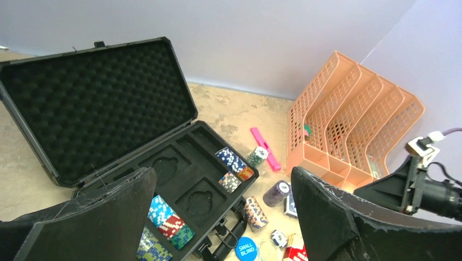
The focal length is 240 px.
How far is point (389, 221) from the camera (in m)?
0.065
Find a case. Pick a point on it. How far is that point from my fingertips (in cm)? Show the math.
Where the fingertips would meet: at (222, 172), depth ~ 14.8 cm
Case: at (98, 101), depth ~ 44.5 cm
Ahead = object depth - fingertip depth = 44.5 - 14.8 = 29.7 cm
Right of the fingertips ~ -25.2 cm
Down from the fingertips ~ -8.4 cm
Straight-line distance = sqrt(ahead**2 + right**2 + down**2) = sqrt(29.7**2 + (-25.2)**2 + (-8.4)**2) = 39.8 cm
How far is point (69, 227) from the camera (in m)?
0.070
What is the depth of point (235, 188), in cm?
49.8
